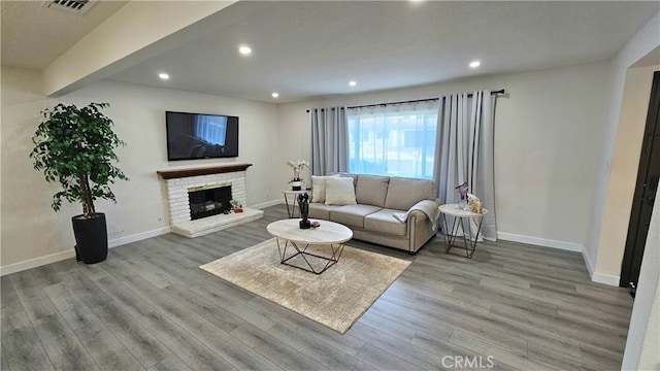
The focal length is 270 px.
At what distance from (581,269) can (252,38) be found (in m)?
4.22

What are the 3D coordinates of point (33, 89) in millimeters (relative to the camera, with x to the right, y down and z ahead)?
(-3549, -1154, 3246)

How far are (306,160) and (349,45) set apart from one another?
3.66 meters

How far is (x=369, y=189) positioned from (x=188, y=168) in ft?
10.5

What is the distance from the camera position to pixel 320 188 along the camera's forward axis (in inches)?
182

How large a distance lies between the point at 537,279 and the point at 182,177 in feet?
16.9

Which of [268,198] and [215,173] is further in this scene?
[268,198]

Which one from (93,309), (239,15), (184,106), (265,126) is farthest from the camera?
(265,126)

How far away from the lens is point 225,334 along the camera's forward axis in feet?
6.93

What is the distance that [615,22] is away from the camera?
2078 millimetres

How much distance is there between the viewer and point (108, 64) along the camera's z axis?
2.12 meters

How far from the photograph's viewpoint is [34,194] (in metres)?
3.35

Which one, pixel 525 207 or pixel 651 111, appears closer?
pixel 651 111

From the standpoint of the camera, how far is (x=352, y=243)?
396 centimetres

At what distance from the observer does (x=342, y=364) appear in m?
1.81

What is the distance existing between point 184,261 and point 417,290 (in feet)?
9.21

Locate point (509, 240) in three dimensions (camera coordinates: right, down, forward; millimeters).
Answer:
(2620, 803, 3949)

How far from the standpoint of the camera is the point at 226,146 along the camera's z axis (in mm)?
5367

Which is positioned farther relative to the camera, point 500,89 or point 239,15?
point 500,89

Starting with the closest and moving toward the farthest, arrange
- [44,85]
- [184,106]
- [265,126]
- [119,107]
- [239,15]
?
[239,15] < [44,85] < [119,107] < [184,106] < [265,126]

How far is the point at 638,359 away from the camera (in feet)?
2.59

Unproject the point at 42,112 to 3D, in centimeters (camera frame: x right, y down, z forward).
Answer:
(-352, -89, 332)

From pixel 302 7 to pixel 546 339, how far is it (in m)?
2.96
